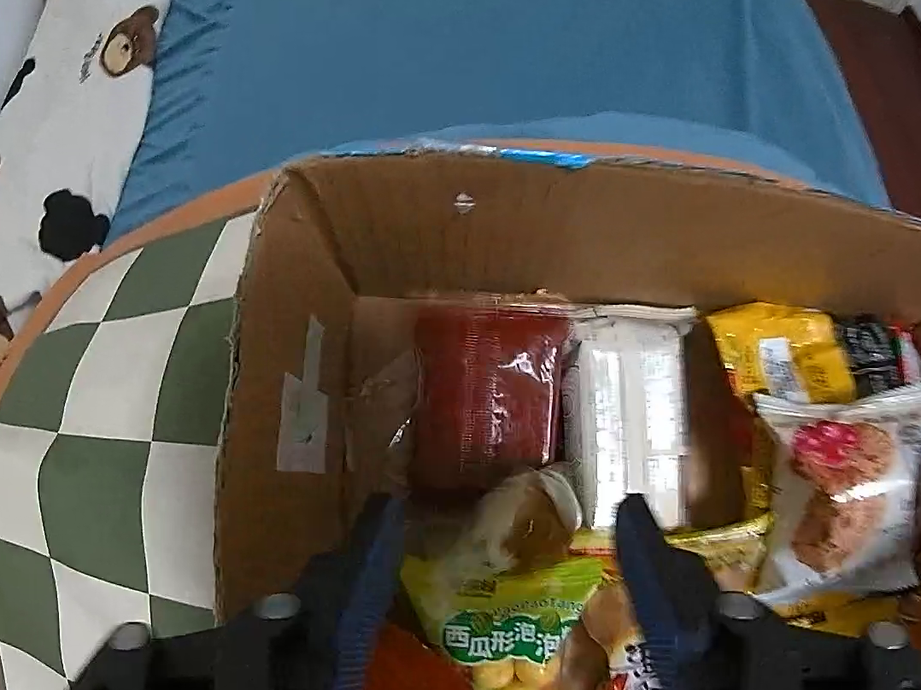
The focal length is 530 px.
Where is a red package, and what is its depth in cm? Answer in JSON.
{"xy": [492, 395], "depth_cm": 19.4}
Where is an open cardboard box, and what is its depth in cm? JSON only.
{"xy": [458, 233], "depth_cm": 16.1}
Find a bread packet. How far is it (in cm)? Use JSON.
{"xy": [526, 523], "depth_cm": 17.4}
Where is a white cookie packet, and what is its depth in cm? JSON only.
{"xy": [842, 489], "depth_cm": 14.8}
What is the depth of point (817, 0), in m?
1.222
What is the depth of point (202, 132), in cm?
60.8
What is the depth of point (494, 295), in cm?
20.8
